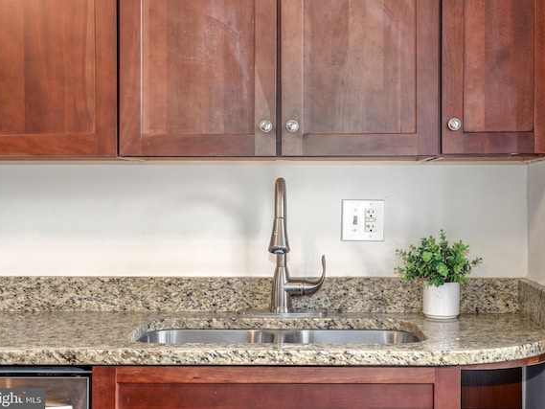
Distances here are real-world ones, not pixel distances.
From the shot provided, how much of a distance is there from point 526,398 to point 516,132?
2.59ft

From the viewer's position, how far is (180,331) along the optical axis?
1770mm

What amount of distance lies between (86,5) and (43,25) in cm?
12

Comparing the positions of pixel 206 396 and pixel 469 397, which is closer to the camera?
pixel 206 396

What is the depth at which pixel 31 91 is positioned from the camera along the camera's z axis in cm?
161

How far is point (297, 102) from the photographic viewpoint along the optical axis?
157 cm

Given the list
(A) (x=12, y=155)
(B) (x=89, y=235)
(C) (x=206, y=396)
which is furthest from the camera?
(B) (x=89, y=235)

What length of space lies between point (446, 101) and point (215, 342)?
896mm

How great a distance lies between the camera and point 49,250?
1.91 m

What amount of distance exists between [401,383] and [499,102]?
0.72 m

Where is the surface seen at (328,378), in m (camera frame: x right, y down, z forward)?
(0.12, 0.37, 1.36)

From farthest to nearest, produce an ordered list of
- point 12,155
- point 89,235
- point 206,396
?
1. point 89,235
2. point 12,155
3. point 206,396

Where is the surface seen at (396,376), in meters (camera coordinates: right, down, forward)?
(0.26, 0.37, 1.35)

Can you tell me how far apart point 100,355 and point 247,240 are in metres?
0.64

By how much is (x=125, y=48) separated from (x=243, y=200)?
0.56m

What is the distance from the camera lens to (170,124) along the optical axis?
1.59 m

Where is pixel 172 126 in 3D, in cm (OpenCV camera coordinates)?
(-25, -19, 159)

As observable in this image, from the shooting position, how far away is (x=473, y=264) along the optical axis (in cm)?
184

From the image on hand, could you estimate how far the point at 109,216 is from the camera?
191 cm

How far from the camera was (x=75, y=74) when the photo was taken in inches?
62.9

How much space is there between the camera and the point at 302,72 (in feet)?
5.14

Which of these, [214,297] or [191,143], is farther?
[214,297]
